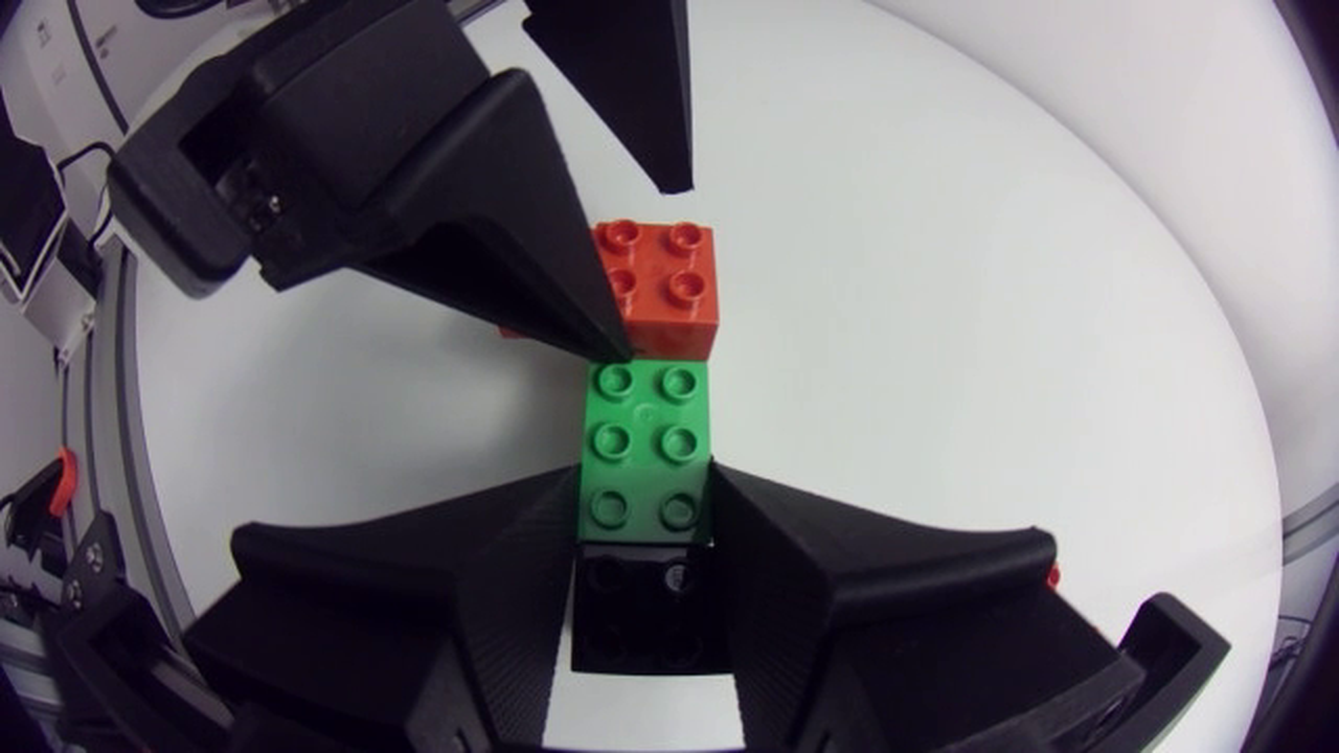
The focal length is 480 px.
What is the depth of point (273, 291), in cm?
20.2
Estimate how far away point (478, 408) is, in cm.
17.7
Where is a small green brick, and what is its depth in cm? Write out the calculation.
Pixel: (649, 425)
Edges: (582, 451), (710, 451)
Apparent span = 710 - 582 = 128 px
Actual span: about 3.2 cm
Depth = focal length * actual span / apparent span = 480 * 3.2 / 128 = 12.0 cm
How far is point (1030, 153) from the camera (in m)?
0.316
